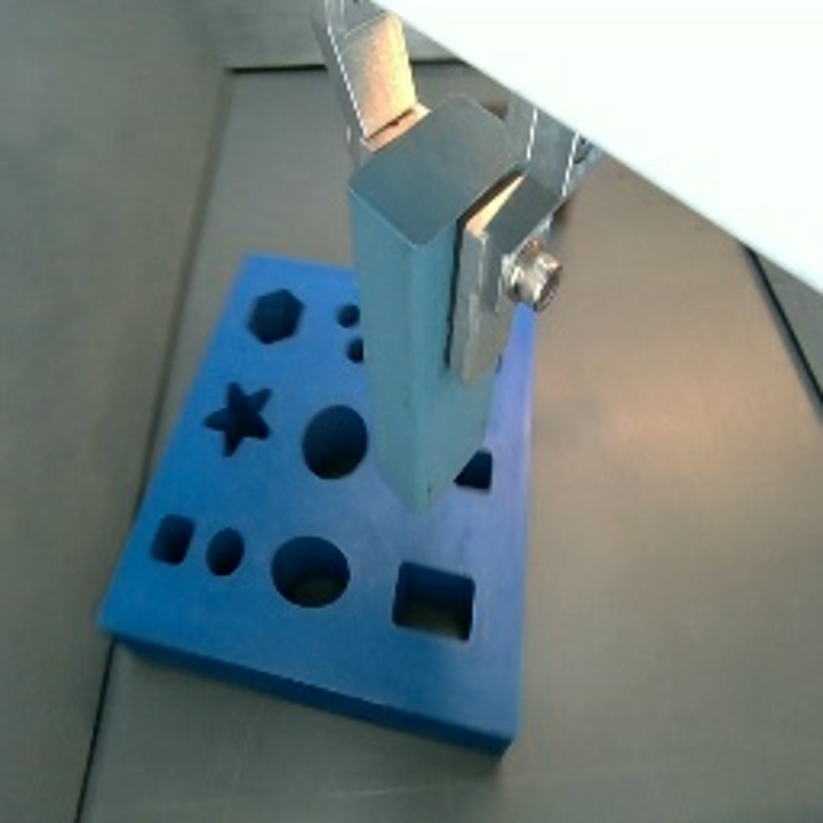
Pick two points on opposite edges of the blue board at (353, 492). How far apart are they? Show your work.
True span ≈ 22.4 cm
Edge pixels: (172, 445), (526, 537)
Apparent span = √((526 − 172)² + (537 − 445)²) = 366 px
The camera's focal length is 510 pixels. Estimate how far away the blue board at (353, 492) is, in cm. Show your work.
Distance from the camera = focal length × true span ÷ apparent span = 510 × 22.4 ÷ 366 = 31.2 cm
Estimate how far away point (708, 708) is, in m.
0.30
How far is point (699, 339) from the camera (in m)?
0.42
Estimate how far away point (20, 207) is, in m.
0.36
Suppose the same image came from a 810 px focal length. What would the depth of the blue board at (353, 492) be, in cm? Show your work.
Distance from the camera = focal length × true span ÷ apparent span = 810 × 22.4 ÷ 366 = 49.6 cm
